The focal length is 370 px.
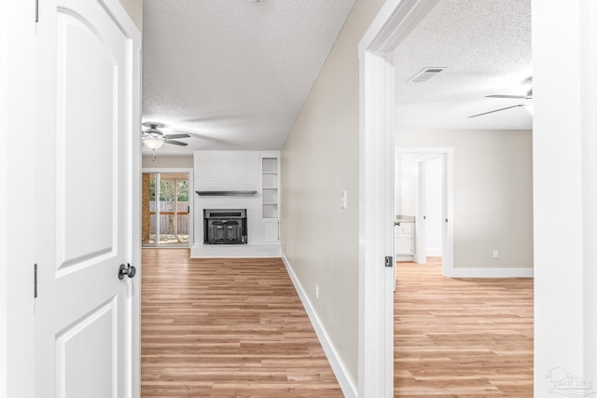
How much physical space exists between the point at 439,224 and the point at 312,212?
5225mm

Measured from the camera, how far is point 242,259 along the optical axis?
25.5ft

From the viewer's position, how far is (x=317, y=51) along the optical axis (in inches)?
112

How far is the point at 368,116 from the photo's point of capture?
1.87 m

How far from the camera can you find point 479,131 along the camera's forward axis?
6.06 meters

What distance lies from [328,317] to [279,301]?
163 cm

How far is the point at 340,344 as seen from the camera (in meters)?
2.48

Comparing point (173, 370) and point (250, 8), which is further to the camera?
point (173, 370)

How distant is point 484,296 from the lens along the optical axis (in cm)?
480

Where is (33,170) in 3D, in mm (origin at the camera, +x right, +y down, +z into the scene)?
(-744, -81, 1027)

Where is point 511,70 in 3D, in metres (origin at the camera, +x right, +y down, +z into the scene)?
(2.01, -1.21, 3.45)

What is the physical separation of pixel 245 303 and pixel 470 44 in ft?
11.4

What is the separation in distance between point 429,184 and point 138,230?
7428mm

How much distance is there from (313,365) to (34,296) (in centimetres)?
211

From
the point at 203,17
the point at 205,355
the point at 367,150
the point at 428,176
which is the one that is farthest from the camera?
the point at 428,176

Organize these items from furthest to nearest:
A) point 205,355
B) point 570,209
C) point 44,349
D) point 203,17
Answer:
point 205,355
point 203,17
point 44,349
point 570,209

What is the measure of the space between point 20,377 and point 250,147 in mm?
7349

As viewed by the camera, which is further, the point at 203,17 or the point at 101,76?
the point at 203,17

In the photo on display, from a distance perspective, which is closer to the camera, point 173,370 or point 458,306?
point 173,370

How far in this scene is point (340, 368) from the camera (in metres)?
2.42

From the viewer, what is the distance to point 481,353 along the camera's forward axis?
3.02 metres

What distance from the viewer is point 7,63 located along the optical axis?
3.05 feet

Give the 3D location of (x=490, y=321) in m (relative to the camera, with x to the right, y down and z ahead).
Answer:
(2.01, 1.28, 3.84)
